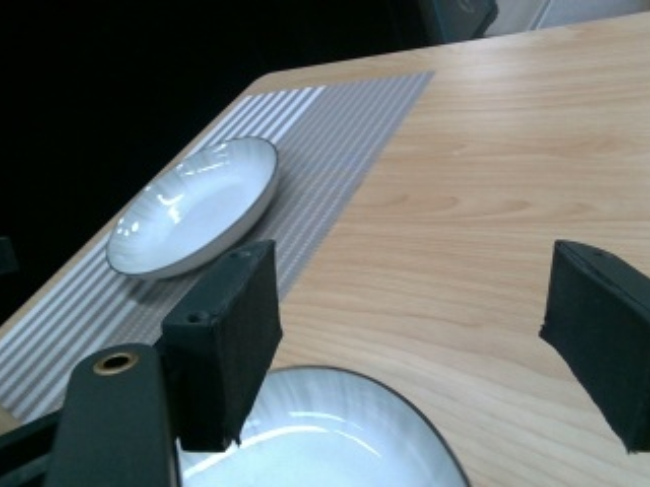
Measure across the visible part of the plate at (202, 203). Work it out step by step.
Real size ≈ 17.9 cm
Edges: (114, 267), (274, 156)
Size in pixels = sqrt((274 - 114)^2 + (267 - 156)^2) = 195 px
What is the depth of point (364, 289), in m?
0.289
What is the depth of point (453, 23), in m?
1.502
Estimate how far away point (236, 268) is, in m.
0.087
